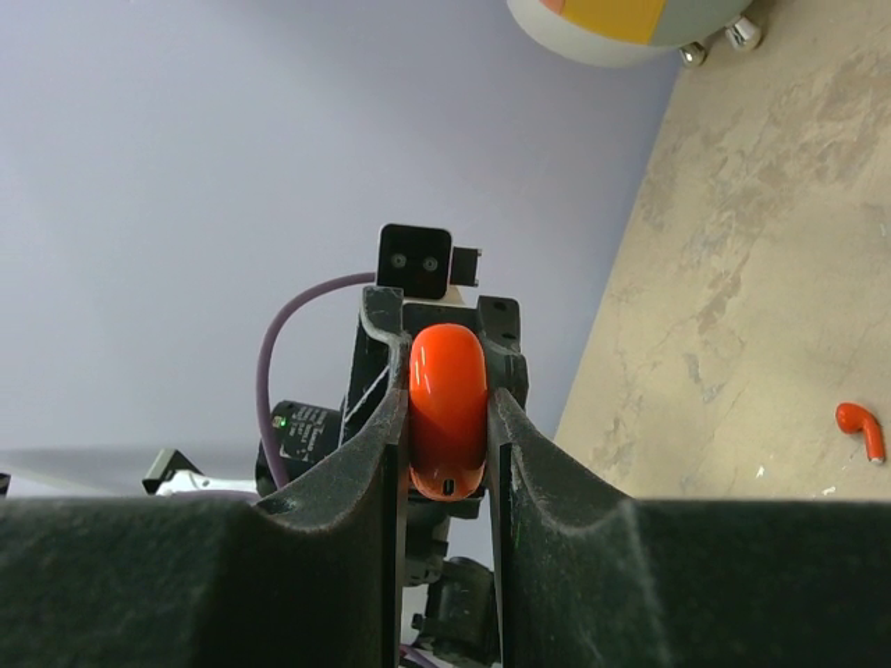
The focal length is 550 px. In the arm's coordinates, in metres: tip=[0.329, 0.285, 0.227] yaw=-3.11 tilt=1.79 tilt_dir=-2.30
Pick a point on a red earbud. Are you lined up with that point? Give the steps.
Red earbud: pixel (852, 418)
Where the gripper would land if lowered straight down: right of the picture
Gap right in the picture ≈ 0.028 m (measured parallel to the ground, though from here the point appears left of the landing spot)
Gap up in the picture ≈ 0.112 m
Picture right, in the arm's axes = (cos(yaw), sin(yaw)) = (cos(-3.11), sin(-3.11)) = (-1.000, -0.032)
Picture up, in the arm's axes = (-sin(yaw), cos(yaw)) = (0.032, -1.000)
Move = gap right · picture right + gap up · picture up = 0.028 · (-1.000, -0.032) + 0.112 · (0.032, -1.000) = (-0.024, -0.113) m
New position = tip + move = (0.329, 0.285) + (-0.024, -0.113) = (0.305, 0.172) m
Distance to move = √((-0.024)² + (-0.113)²) = 0.116 m
Lined up (within 0.02 m)? 0.116 ≥ 0.02, so no
